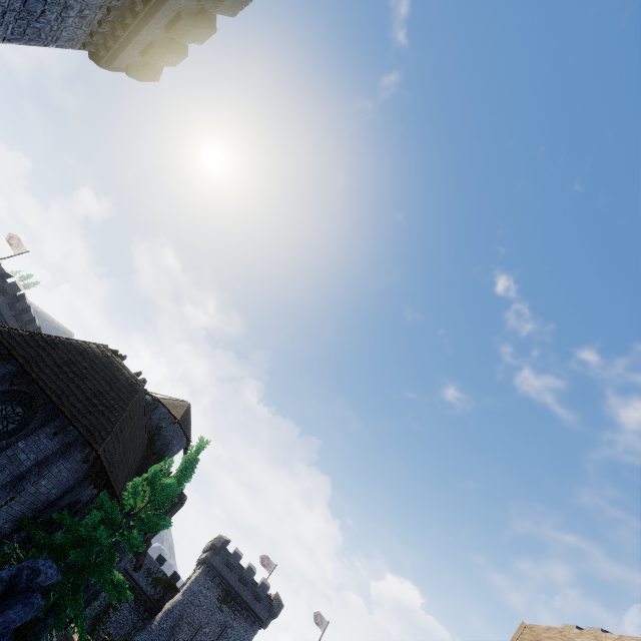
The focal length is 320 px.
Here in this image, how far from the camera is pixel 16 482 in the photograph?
10945 mm

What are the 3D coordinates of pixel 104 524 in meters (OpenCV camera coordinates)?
(-8.69, 8.20, 12.90)

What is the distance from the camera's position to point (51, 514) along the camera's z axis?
1358cm

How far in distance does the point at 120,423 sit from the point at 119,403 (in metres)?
0.88

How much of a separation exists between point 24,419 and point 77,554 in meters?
5.33

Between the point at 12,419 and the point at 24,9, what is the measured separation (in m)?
15.1

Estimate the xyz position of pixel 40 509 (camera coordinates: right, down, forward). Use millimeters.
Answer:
(-11232, 7575, 12859)

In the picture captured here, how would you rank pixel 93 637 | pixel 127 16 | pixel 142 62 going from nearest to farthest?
pixel 127 16, pixel 142 62, pixel 93 637

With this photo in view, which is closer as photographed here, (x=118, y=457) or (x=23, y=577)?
(x=23, y=577)

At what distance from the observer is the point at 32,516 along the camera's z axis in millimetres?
12734

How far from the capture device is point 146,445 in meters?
22.8

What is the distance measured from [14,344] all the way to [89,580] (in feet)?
48.8

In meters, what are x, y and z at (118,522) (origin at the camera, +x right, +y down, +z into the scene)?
(-8.59, 8.59, 13.65)

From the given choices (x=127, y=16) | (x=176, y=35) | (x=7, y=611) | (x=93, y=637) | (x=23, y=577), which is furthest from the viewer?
(x=93, y=637)

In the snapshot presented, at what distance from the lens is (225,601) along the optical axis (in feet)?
129

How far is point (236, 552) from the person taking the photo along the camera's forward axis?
1639 inches

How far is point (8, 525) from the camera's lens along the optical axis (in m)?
11.7

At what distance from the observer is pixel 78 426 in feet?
39.8

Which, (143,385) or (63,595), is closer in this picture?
(63,595)

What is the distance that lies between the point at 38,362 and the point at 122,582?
9.34 meters

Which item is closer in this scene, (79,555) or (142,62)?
(79,555)

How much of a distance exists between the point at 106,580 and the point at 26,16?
21364 mm

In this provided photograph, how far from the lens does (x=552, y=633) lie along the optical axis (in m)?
6.63
